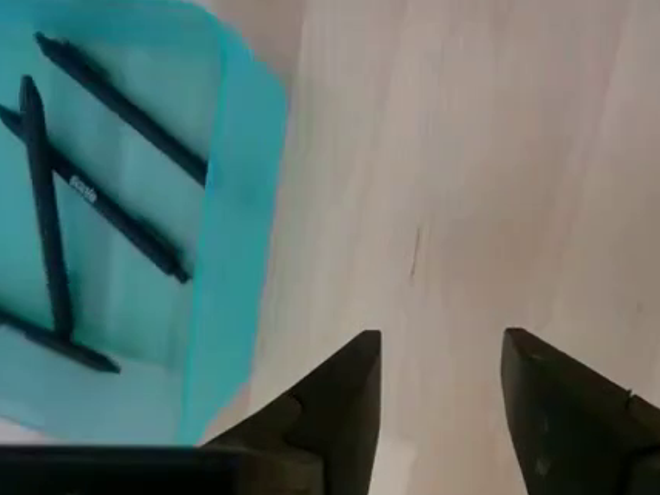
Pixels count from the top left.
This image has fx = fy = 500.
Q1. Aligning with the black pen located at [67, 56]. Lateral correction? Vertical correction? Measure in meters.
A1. 0.180 meters left and 0.072 meters up

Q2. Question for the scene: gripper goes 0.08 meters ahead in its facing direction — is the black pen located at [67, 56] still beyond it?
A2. yes

